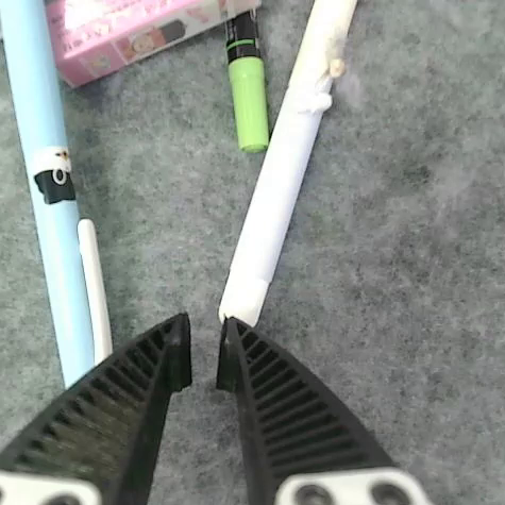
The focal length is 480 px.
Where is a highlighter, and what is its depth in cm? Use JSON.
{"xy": [248, 96], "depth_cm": 13.7}
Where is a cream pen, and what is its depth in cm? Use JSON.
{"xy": [290, 171], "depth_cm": 13.3}
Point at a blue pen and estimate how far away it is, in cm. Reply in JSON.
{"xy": [52, 191], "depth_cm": 11.8}
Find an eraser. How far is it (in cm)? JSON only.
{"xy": [137, 32], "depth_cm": 12.8}
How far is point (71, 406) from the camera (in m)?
0.092
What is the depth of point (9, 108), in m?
0.135
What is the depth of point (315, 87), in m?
0.134
